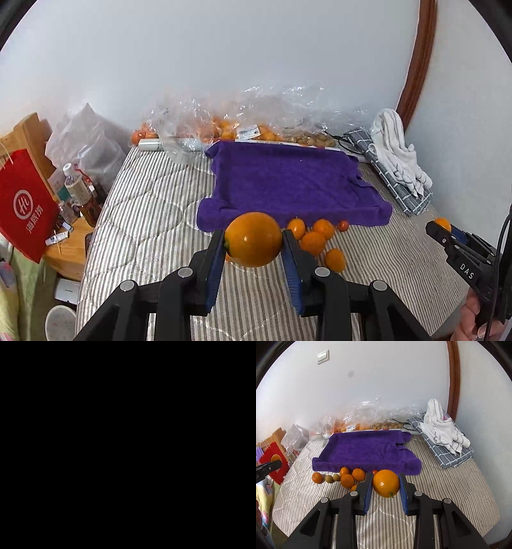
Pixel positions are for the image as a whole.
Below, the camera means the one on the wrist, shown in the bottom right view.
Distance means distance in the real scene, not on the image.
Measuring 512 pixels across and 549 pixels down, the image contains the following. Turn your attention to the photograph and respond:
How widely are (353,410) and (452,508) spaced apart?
1.902 ft

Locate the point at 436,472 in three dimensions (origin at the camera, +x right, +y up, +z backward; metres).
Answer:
(0.169, -0.077, -0.294)

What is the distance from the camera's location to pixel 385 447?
401 millimetres

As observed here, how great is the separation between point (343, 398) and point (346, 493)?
20.27 inches

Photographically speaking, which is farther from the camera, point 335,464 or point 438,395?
point 438,395

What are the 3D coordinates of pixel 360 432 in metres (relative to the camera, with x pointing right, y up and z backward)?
(-0.120, 0.081, -0.456)

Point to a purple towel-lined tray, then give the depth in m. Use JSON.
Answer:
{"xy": [368, 450], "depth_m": 0.396}

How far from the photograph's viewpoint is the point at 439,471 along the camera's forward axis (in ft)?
0.971

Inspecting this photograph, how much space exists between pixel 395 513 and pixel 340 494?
16.7 cm

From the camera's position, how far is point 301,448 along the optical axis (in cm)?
52.3

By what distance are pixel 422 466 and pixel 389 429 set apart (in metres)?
0.240

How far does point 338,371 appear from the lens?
0.383 m

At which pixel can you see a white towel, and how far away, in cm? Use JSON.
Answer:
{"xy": [440, 427], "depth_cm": 34.3}

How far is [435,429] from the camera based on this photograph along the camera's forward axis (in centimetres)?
36.1

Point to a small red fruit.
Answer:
[375, 472]

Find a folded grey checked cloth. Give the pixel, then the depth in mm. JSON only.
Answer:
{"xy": [453, 456], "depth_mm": 311}

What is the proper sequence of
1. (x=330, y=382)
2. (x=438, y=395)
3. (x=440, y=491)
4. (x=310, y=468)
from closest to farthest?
(x=440, y=491) < (x=310, y=468) < (x=330, y=382) < (x=438, y=395)

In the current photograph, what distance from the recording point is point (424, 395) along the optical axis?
0.503m

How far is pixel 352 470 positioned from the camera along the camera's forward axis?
0.303 metres

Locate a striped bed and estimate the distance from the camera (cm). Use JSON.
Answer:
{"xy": [456, 485], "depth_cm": 24.5}

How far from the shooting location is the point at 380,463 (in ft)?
0.962

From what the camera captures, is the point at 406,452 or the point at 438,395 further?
the point at 438,395
